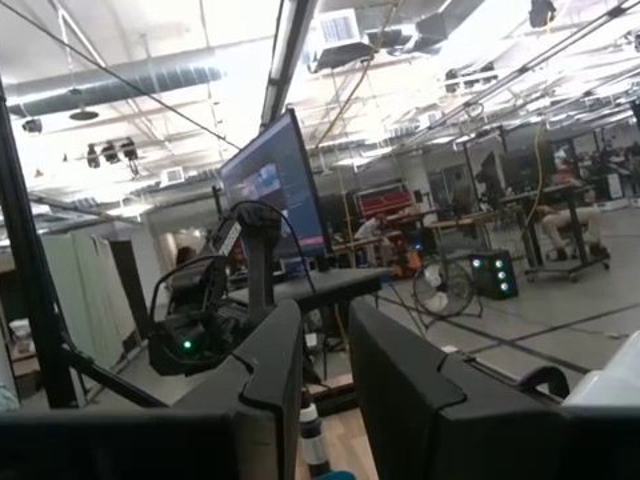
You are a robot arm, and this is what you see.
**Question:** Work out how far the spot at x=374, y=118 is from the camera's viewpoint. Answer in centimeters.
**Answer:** around 504.0 cm

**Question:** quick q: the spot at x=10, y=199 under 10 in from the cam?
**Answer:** no

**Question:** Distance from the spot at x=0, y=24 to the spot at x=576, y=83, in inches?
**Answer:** around 220.3 in

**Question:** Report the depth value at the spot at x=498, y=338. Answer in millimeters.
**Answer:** around 3342 mm

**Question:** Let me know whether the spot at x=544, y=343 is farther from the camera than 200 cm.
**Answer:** yes

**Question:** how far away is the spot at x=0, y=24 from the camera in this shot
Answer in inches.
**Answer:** around 114.3 in

